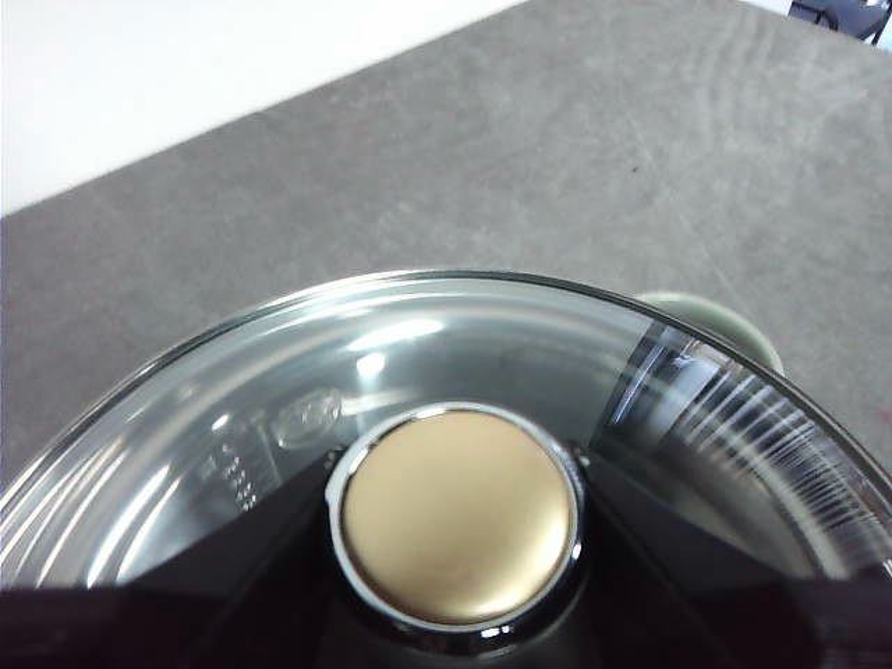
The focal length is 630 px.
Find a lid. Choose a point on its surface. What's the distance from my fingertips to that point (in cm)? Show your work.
Where the fingertips would meet: pixel (461, 487), depth ≈ 12.3 cm
Lid: pixel (298, 379), depth ≈ 17.1 cm
Ahead = object depth - fingertip depth = 17.1 - 12.3 = 4.8 cm
Right of the fingertips ≈ -4.3 cm
Down from the fingertips ≈ -1.8 cm
Straight-line distance = √(ahead² + right² + down²) = √(4.8² + (-4.3)² + (-1.8)²) = 6.7 cm
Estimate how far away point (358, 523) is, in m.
0.10
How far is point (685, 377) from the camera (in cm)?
16.5
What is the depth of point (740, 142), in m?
0.54
